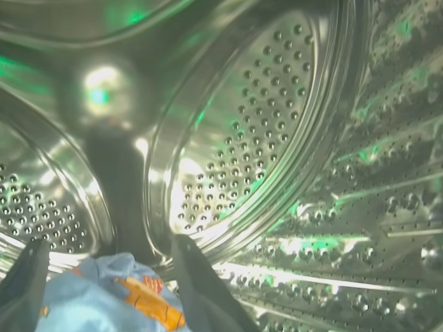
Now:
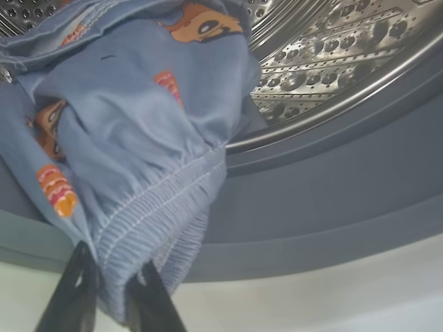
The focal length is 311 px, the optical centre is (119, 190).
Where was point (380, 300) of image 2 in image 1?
out of view
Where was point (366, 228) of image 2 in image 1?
out of view
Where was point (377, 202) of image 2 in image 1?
out of view
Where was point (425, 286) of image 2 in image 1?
out of view
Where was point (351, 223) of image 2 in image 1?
out of view
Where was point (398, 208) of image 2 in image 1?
out of view
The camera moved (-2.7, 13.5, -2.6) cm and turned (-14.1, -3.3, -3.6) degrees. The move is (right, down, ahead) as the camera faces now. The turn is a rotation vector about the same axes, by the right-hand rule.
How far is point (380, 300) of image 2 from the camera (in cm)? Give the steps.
Same point in image 1: out of view, so can't triangulate
Depth by eye ≈ 13.3 cm
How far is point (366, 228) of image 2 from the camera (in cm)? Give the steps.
Same point in image 1: out of view, so can't triangulate
Depth by eye ≈ 10.7 cm
